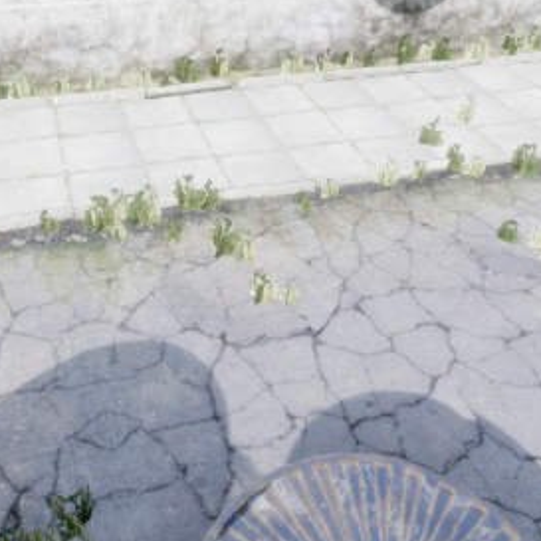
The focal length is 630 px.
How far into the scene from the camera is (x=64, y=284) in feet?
20.7

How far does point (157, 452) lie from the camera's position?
5.02 m

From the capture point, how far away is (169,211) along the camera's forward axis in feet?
24.4

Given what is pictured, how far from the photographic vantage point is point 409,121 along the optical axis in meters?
9.63

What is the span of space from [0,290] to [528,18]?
1085 centimetres

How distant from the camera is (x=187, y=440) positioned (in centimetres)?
514

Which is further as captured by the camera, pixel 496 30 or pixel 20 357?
pixel 496 30

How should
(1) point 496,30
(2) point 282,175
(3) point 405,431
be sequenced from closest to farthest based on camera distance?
(3) point 405,431
(2) point 282,175
(1) point 496,30

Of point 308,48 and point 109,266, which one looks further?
point 308,48

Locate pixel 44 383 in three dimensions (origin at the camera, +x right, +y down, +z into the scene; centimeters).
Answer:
(-196, 96, 538)

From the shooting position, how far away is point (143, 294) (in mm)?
6332

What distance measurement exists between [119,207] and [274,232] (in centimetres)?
178

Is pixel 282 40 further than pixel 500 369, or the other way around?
pixel 282 40

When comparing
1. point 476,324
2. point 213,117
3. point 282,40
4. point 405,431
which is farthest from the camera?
point 282,40

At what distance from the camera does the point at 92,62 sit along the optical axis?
31.8ft

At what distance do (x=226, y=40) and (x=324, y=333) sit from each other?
20.3 feet

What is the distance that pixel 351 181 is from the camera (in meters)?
8.19

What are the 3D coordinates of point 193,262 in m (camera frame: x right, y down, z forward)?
(-0.85, -0.10, 6.77)

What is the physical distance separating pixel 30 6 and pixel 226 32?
3167 mm

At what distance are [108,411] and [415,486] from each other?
8.19 feet

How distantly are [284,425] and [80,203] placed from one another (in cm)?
376

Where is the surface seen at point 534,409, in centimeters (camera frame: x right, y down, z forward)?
(218, 113, 578)

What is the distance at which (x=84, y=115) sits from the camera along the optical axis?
906 centimetres
